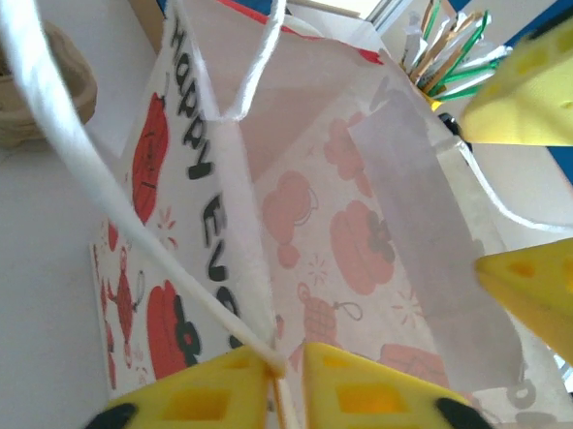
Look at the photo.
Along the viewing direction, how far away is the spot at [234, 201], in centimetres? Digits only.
10.6
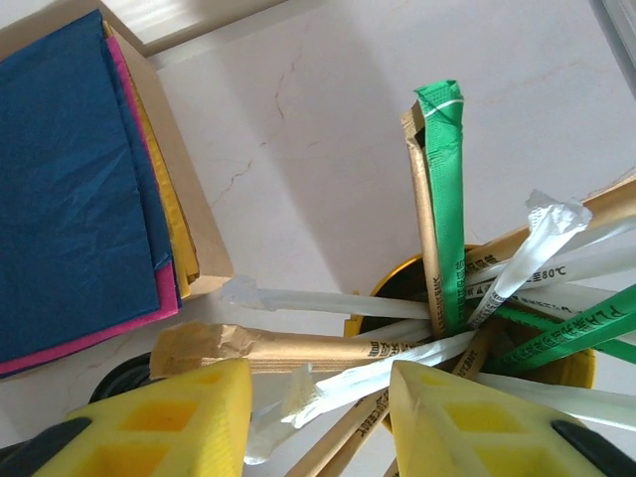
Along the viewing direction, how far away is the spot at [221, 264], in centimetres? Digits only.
28.5
